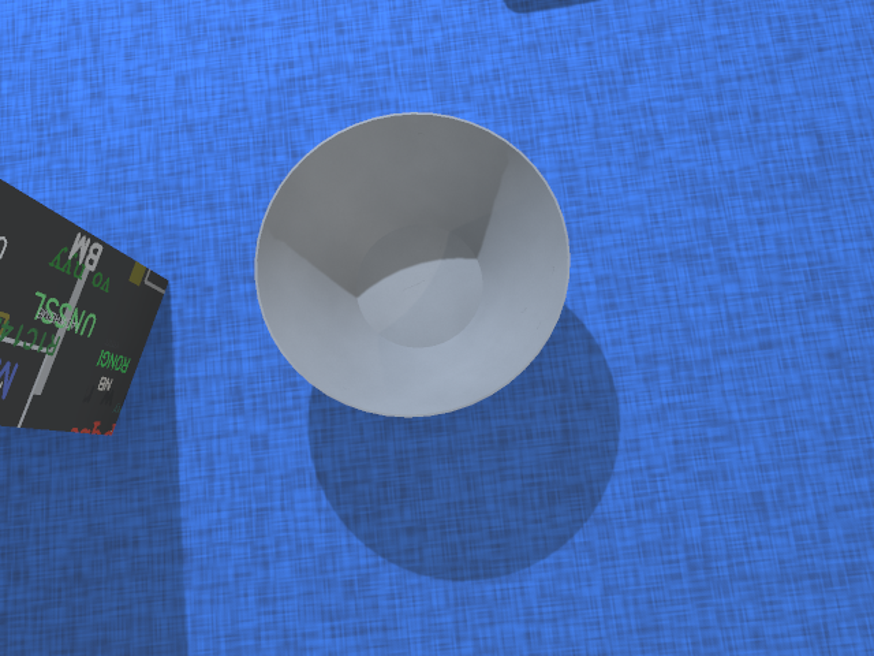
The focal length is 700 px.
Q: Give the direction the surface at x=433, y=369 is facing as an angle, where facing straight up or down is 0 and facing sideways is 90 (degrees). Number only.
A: 50
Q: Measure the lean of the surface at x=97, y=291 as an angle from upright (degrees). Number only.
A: 0
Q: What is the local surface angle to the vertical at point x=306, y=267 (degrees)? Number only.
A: 39
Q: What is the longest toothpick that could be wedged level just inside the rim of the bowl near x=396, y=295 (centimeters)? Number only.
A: 14.2
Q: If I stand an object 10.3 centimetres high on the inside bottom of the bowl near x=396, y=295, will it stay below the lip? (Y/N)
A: N
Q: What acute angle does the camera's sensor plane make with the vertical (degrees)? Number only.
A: 78
